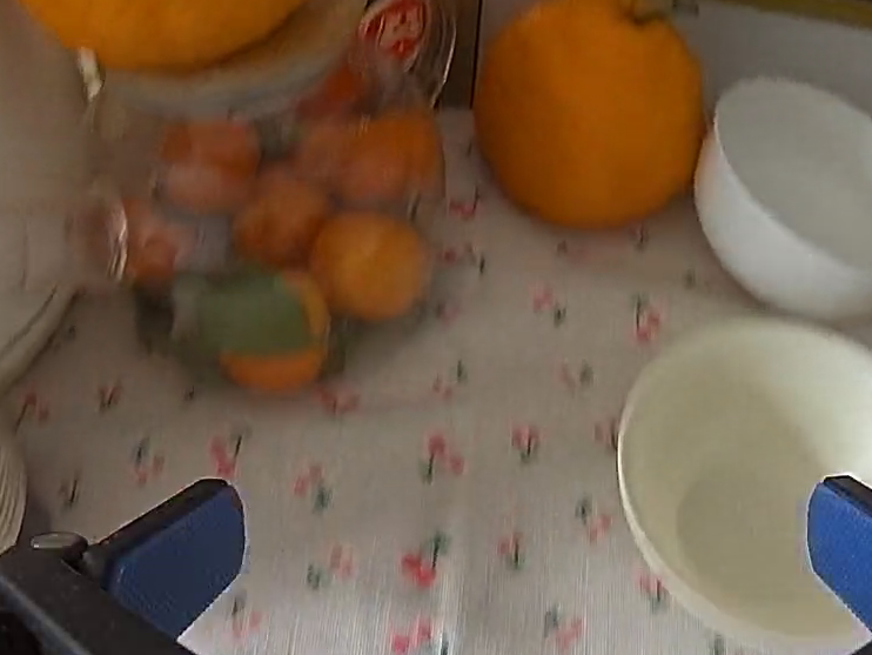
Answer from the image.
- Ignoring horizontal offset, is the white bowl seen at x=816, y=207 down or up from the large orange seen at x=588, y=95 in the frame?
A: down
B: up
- A
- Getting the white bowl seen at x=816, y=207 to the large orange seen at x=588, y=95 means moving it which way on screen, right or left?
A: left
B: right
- A
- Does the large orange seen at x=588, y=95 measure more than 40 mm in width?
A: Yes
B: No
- A
